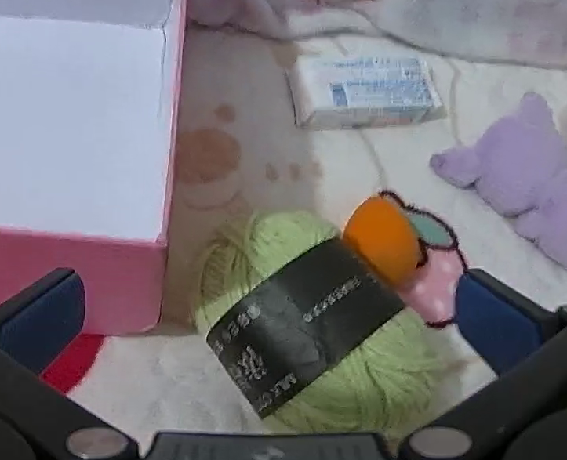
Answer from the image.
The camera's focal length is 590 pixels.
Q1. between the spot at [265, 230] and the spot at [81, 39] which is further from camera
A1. The spot at [81, 39], it's more distant.

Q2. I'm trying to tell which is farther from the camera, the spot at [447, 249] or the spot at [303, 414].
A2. That would be the spot at [447, 249].

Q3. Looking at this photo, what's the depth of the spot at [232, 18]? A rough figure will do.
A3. 35cm from the camera.

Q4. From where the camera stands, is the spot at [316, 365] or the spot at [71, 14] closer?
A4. I'd say the spot at [316, 365].

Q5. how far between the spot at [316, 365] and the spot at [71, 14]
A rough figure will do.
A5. Straight line: 25cm.

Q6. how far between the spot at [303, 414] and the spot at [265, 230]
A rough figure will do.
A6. My estimate is 8cm.

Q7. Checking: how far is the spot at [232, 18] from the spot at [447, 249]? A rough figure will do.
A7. About 19cm apart.

